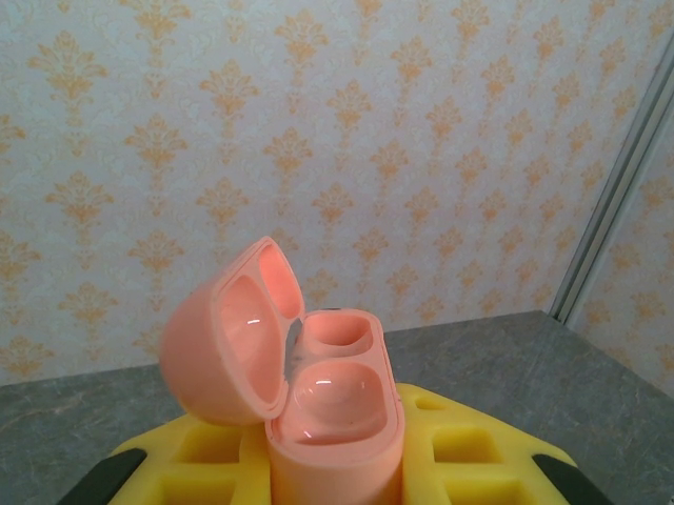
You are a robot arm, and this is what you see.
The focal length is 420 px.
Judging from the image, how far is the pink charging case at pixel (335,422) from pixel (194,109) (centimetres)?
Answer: 42.0 cm
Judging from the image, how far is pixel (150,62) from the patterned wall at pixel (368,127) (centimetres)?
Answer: 25.1 cm
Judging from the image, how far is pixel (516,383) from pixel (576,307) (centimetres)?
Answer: 32.0 cm
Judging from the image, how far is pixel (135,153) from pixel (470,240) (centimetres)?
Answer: 50.5 cm
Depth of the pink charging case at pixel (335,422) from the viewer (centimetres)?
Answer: 7.1 cm
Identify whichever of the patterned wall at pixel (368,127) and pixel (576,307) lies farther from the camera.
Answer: Pixel (576,307)
